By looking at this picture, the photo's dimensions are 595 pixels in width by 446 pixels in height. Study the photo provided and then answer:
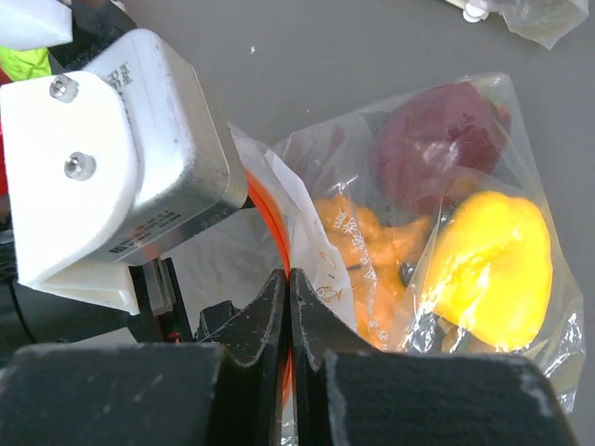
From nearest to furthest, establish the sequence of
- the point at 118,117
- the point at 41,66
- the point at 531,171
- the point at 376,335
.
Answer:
1. the point at 118,117
2. the point at 376,335
3. the point at 531,171
4. the point at 41,66

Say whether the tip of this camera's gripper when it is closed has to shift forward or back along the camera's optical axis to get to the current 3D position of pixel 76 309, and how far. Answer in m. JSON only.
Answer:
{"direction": "back", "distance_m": 0.019}

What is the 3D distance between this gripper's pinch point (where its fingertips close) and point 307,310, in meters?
0.05

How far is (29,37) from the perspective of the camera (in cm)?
7.8

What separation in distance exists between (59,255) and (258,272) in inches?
8.88

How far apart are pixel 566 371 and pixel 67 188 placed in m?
0.31

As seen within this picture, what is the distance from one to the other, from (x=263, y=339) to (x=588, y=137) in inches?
11.72

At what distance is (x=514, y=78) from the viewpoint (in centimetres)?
27.5

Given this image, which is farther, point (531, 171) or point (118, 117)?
point (531, 171)

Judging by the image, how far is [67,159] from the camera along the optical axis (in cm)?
6.8

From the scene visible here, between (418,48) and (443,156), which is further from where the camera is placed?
(418,48)

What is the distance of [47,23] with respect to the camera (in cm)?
7.7

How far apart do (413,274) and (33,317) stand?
210mm

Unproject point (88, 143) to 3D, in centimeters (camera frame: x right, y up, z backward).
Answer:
(-4.1, 1.6, -7.0)

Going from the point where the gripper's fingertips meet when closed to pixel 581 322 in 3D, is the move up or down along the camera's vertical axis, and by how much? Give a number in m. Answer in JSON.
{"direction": "down", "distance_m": 0.046}

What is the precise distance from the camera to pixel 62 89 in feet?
0.23

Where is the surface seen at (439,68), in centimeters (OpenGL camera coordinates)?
(11.3, 12.5, -28.7)

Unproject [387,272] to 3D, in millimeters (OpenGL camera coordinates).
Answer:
(63, -32, -254)

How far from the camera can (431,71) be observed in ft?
0.94

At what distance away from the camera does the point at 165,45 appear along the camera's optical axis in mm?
77

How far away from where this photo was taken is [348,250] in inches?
10.34

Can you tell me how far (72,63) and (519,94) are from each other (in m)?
0.30

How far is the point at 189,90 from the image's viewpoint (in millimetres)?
78

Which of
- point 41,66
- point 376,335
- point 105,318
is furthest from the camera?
point 41,66

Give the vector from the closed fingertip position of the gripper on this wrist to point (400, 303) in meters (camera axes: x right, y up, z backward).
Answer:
(0.073, -0.032, -0.098)

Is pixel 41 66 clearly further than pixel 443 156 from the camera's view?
Yes

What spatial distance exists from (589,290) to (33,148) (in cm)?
31.6
